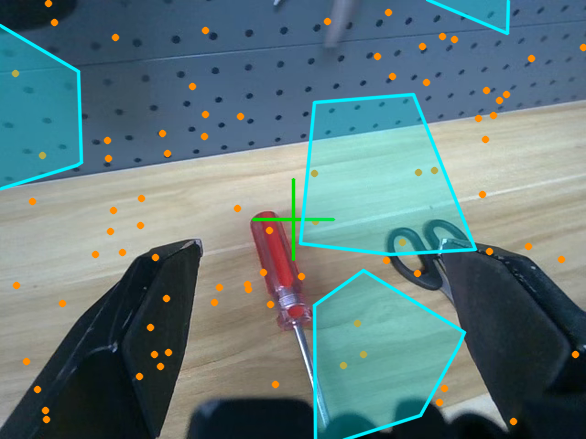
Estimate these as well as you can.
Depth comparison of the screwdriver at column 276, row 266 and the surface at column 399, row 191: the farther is the surface at column 399, row 191.
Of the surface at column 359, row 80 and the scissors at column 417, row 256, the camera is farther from the surface at column 359, row 80.
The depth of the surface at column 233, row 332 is 8.8 inches.
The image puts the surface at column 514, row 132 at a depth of 14.3 inches.
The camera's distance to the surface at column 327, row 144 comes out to 13.3 inches.
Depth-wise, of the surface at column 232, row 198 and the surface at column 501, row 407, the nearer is the surface at column 501, row 407.
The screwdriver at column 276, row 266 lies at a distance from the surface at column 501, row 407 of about 6.7 inches.
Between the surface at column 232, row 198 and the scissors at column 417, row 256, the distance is 5.9 inches.
